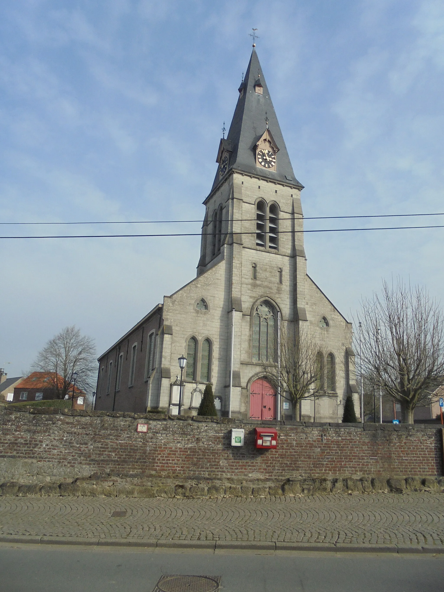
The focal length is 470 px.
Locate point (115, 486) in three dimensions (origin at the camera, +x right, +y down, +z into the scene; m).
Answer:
(-2.60, 4.64, 11.41)

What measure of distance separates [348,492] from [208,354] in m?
16.5

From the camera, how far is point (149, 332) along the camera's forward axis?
3039 centimetres

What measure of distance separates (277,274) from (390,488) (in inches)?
791

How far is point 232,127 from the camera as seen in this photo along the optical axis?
3806cm

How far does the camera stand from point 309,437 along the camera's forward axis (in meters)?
12.6

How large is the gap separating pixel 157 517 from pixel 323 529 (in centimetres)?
323

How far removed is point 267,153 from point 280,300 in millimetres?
11705

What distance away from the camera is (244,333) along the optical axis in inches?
1133

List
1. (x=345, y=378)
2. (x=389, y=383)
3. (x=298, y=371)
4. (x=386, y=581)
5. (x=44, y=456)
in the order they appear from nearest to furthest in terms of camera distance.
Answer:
1. (x=386, y=581)
2. (x=44, y=456)
3. (x=389, y=383)
4. (x=298, y=371)
5. (x=345, y=378)

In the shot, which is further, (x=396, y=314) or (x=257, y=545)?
(x=396, y=314)

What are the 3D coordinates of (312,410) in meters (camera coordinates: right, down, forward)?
(5.49, 6.94, 28.38)

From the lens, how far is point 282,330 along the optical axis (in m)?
28.9

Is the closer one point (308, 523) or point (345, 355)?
point (308, 523)

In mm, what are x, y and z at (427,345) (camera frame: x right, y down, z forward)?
(7860, 1893, 17953)

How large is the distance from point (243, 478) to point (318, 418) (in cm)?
1754

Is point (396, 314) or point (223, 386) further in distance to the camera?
point (223, 386)

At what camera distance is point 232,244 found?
99.4ft

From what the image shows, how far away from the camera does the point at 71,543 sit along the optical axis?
782cm

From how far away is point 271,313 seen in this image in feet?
99.1

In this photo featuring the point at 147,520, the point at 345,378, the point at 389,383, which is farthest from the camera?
the point at 345,378

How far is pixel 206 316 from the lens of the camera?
2830cm

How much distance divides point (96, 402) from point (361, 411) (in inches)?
1125
